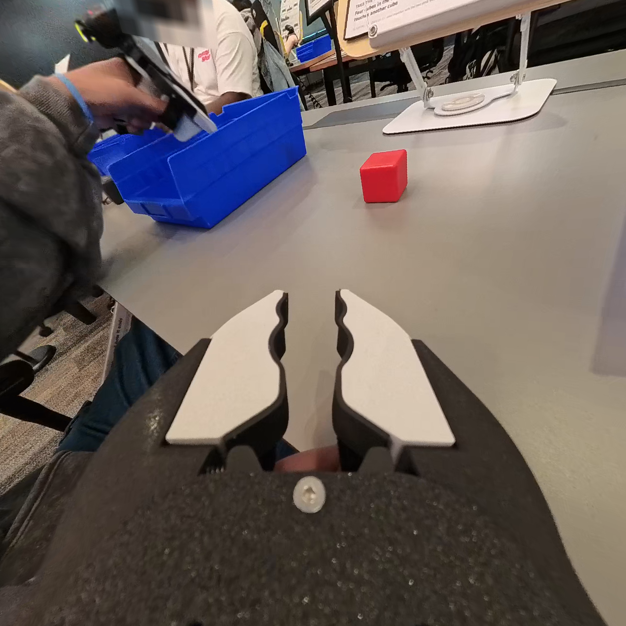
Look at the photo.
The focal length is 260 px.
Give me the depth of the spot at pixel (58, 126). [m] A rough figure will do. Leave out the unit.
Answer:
0.31
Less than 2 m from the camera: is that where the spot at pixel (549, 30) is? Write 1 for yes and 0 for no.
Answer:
1
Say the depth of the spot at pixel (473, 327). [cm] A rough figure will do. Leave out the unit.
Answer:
17
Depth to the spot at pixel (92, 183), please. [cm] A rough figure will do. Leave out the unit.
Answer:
34
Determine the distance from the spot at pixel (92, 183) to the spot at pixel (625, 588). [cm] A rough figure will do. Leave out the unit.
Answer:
54
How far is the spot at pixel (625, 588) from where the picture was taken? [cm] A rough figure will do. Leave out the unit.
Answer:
9
